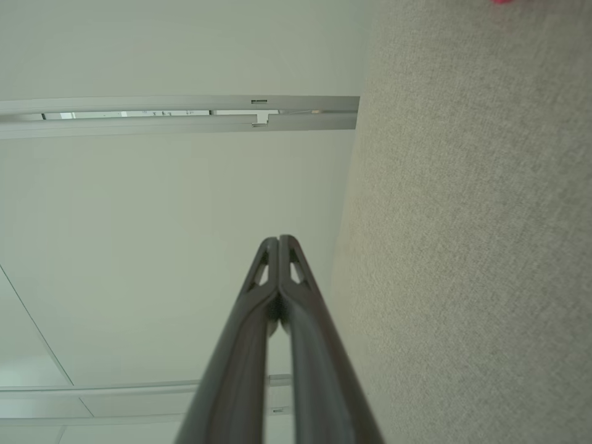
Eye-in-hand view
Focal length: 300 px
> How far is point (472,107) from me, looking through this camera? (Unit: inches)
7.2
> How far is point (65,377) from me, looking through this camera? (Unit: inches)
38.3
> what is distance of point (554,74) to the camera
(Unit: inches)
5.3
